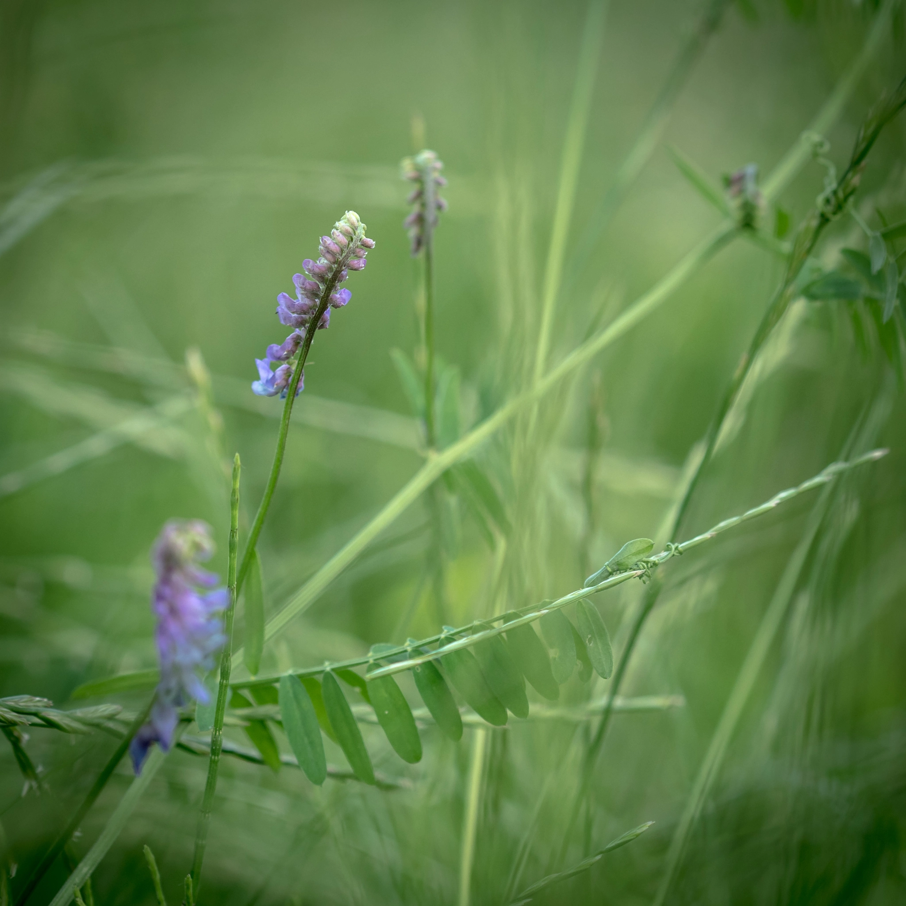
**Report the point-to-point distance between point 190,646 and the drooping flower cluster at 180,628. Reply in plain English.**
Straight-line distance, point 190,646 to the drooping flower cluster at 180,628: 0.3 cm.

**How much is the distance from point 799,656 to the oval green leaflet at 254,616? Answer in a sentence.**
The distance from point 799,656 to the oval green leaflet at 254,616 is 13.9 cm.

**what depth is the oval green leaflet at 254,616 at
Answer in a sentence.**
The image puts the oval green leaflet at 254,616 at a depth of 17.4 cm.

**Camera-to-point 190,646 range? Answer in a sentence.**
The camera sees point 190,646 at a depth of 15.5 cm.

**What is the distance between the camera and point 408,739? Answer in a sentence.**
The z-distance from the camera to point 408,739 is 17.4 cm.

**Work out how far the drooping flower cluster at 180,628 is from the camera's viewpoint. Answer in a sentence.**
The camera sees the drooping flower cluster at 180,628 at a depth of 15.5 cm.

**In terms of depth, which comes first from the camera: point 799,656 or point 544,654? Answer in a sentence.**
The nearer to the camera, of point 799,656 and point 544,654, is point 544,654.

